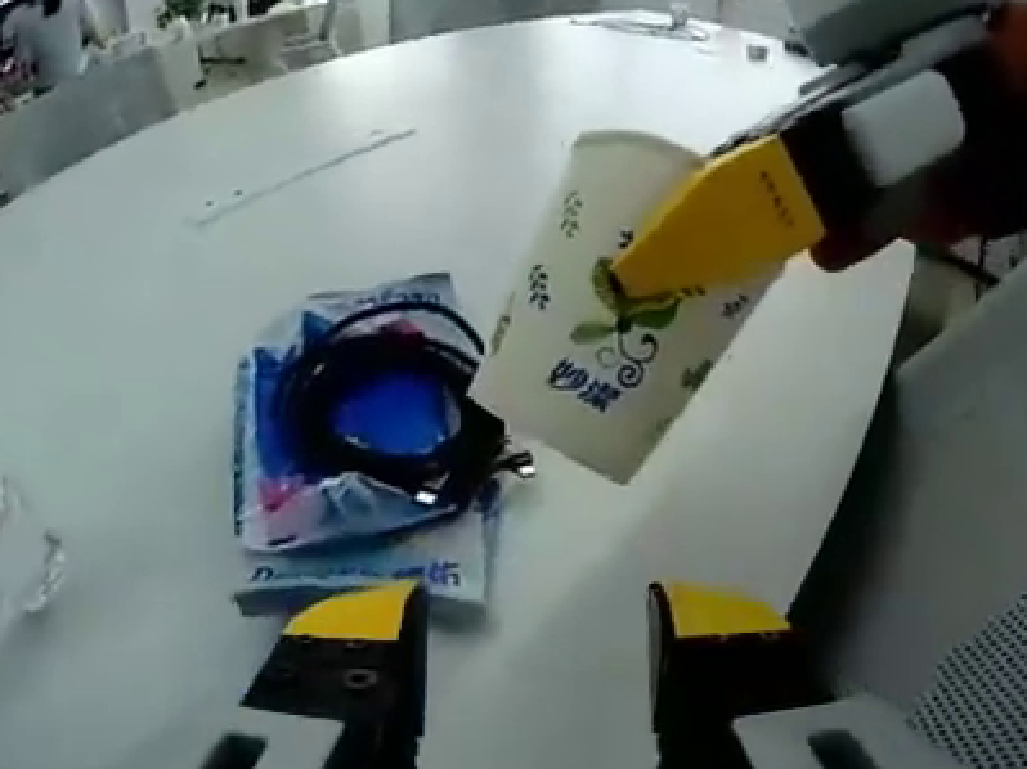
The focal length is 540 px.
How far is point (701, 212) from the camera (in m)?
0.113
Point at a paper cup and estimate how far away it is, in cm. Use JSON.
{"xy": [588, 369], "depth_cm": 12.9}
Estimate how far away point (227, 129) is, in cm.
70.4
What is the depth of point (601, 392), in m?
0.129
